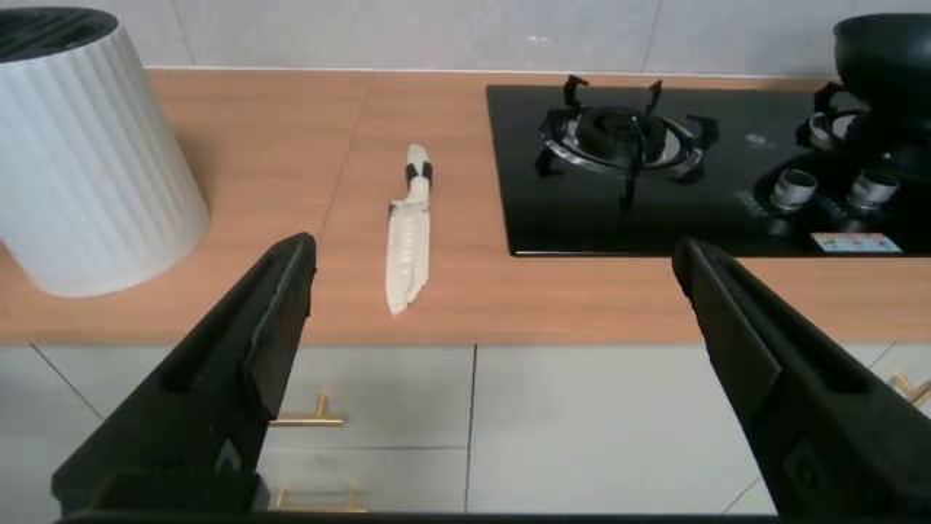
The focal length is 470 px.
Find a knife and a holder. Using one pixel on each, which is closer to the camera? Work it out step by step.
Knife: at (408, 233), depth ≈ 45.0 cm
Holder: at (88, 146), depth ≈ 34.5 cm
Comparison: 34.5 < 45.0
Answer: holder
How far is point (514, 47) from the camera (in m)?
0.828
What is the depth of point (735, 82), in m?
0.844
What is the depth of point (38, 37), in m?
0.337
